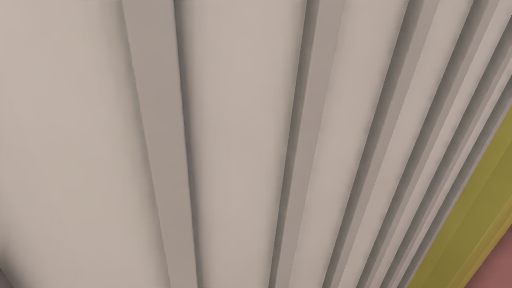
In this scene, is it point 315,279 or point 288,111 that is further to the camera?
point 315,279

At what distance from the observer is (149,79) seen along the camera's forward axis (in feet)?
0.365

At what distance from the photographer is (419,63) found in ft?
0.765

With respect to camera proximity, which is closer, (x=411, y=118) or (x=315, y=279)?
(x=411, y=118)

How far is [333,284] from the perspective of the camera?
0.340 meters

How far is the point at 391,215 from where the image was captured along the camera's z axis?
0.349 metres

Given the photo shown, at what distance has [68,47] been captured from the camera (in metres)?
0.103

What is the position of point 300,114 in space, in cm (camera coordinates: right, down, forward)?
(3.9, -2.6, 17.0)

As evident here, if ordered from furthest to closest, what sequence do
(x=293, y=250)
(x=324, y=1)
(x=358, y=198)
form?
(x=358, y=198) > (x=293, y=250) > (x=324, y=1)

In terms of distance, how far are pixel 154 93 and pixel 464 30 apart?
1.176ft

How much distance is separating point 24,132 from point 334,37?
0.686ft

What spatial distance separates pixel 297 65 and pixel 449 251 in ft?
2.637

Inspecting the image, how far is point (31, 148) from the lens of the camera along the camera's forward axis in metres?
0.112

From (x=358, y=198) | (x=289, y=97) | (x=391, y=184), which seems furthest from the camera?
(x=391, y=184)

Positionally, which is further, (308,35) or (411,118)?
(411,118)

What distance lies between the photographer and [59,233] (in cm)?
13.6

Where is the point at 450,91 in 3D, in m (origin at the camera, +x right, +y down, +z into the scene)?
(0.259, -0.070, 0.260)

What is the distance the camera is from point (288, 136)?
0.623 feet

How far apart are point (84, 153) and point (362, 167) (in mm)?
282

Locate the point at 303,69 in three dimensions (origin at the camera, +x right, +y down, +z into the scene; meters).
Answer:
(0.039, -0.061, 0.160)

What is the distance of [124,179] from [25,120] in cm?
6.0

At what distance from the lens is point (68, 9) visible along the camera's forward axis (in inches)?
3.86

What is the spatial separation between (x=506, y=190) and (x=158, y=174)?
0.769 meters
